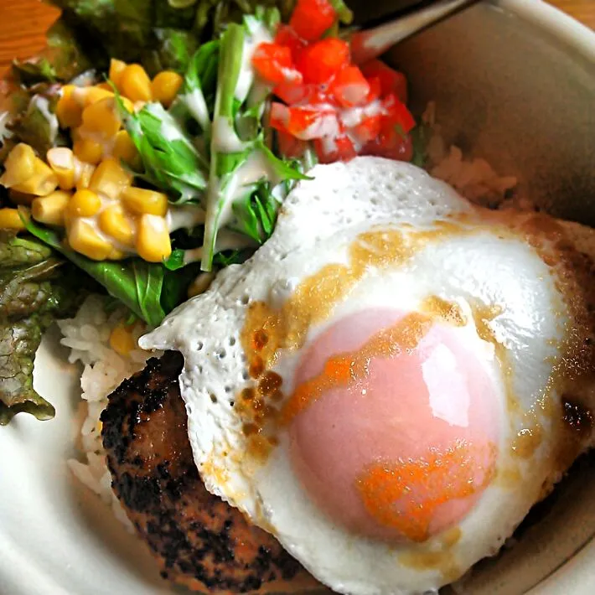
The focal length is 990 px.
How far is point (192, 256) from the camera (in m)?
0.203
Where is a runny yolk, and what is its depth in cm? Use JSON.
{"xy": [394, 425], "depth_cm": 17.2}
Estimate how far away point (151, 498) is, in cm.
18.5
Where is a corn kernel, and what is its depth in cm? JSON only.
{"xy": [152, 239], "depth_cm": 19.5}
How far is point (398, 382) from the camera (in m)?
0.174
